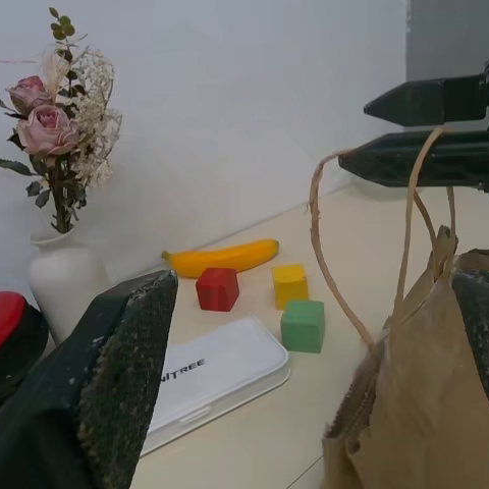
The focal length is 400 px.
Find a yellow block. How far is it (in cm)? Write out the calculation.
Position in the image: (290, 285)
Opposite edges: (274, 288), (307, 284)
Apparent size = √((307 − 274)² + (288 − 284)²) = 33 px
Real size ≈ 4.0 cm
Distance from the camera = focal length × real size ÷ apparent size = 400 × 4.0 ÷ 33 = 48.5 cm
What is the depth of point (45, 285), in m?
0.441
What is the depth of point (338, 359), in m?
0.426
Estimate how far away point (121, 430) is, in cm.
6.9
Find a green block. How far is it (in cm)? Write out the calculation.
Position in the image: (302, 320)
Opposite edges: (303, 301), (303, 351)
Apparent size = 351 − 301 = 50 px
Real size ≈ 5.5 cm
Distance from the camera = focal length × real size ÷ apparent size = 400 × 5.5 ÷ 50 = 44.0 cm
